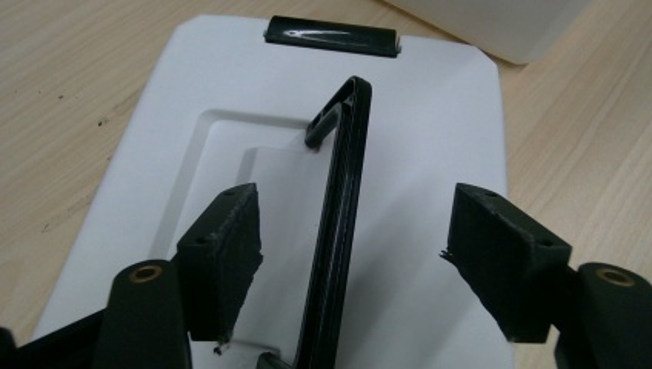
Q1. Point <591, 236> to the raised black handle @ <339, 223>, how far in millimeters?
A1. Around 144 mm.

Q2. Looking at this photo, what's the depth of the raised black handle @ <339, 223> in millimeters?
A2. About 91 mm from the camera.

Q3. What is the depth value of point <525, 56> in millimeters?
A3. That's 185 mm.

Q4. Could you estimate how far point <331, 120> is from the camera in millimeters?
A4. Looks like 129 mm.

